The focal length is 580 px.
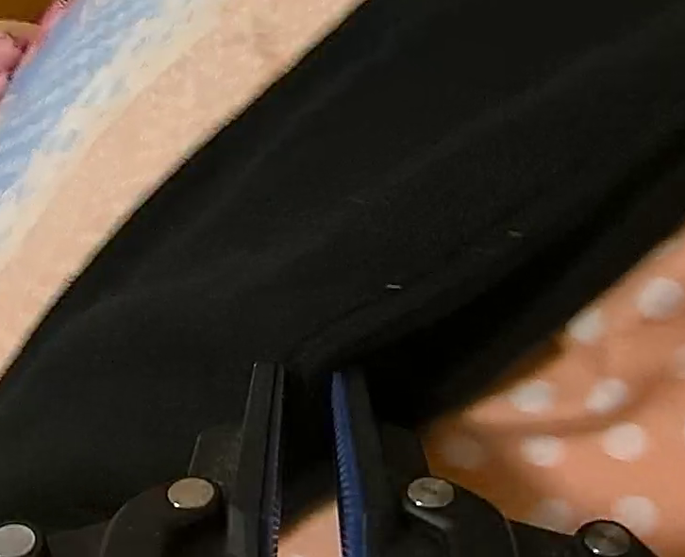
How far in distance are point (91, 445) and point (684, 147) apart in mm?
200

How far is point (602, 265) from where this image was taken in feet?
0.392

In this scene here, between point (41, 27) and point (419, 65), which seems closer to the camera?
point (419, 65)

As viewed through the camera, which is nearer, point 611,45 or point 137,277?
point 611,45

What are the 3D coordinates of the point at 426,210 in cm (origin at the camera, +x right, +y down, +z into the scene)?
(2.0, -1.6, 13.8)

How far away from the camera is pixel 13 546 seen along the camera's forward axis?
0.063 meters

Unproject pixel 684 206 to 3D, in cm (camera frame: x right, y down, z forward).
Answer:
(7.8, -1.4, 11.5)

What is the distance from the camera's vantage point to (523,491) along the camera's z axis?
0.121 m

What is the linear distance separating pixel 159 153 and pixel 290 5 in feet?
0.367

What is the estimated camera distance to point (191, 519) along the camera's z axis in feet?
0.237

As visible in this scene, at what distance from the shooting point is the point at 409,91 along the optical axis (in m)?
0.164

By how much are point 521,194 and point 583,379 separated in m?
0.043

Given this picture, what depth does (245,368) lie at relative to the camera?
156 millimetres

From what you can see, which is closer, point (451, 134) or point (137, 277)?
point (451, 134)

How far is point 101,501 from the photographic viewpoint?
0.562 feet

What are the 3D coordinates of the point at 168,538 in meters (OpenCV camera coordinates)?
(-0.022, 0.034, 0.068)

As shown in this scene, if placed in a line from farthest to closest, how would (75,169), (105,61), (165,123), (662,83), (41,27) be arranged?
(41,27), (105,61), (75,169), (165,123), (662,83)

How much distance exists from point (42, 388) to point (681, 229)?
9.03 inches

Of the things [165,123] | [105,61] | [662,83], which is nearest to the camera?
[662,83]

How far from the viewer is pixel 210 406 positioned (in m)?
0.160

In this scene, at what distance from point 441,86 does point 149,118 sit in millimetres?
261

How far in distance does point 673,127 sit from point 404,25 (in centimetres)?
9.7

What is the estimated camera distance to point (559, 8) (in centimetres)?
14.3
